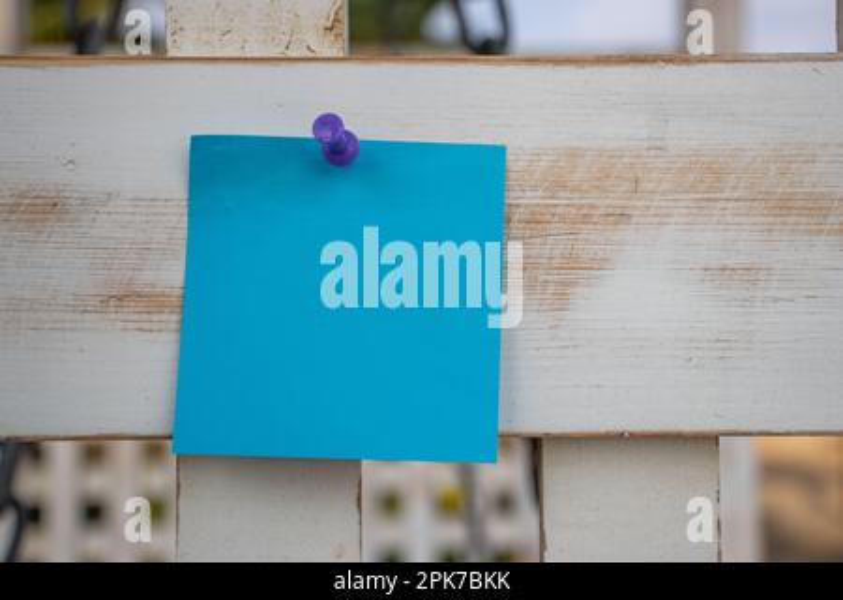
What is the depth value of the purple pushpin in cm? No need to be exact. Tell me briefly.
Roughly 32 centimeters from the viewpoint.
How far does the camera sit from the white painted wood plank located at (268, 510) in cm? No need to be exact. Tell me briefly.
The white painted wood plank located at (268, 510) sits about 35 centimeters away.
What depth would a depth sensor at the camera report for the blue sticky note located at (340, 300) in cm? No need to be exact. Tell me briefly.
Approximately 33 centimeters.
